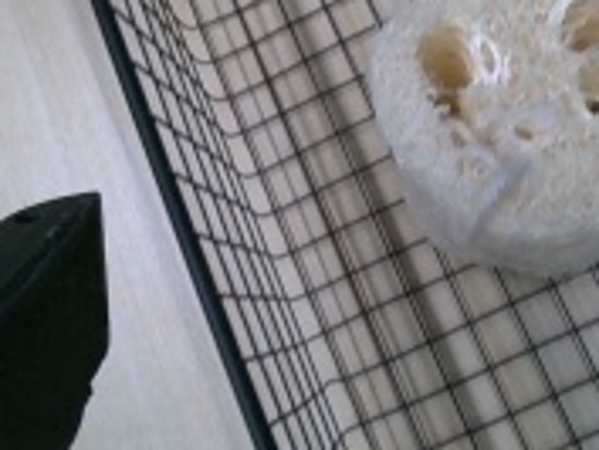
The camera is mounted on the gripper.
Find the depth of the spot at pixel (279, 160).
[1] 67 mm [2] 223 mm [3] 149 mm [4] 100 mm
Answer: [2] 223 mm
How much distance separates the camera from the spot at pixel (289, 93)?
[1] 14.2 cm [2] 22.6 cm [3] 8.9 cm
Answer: [2] 22.6 cm
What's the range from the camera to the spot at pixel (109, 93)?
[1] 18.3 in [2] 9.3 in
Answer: [2] 9.3 in
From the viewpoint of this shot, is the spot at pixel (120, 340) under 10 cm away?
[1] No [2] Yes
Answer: [1] No
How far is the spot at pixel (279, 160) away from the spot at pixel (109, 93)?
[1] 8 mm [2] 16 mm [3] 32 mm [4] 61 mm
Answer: [4] 61 mm
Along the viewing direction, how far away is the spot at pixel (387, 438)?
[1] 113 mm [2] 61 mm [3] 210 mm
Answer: [3] 210 mm
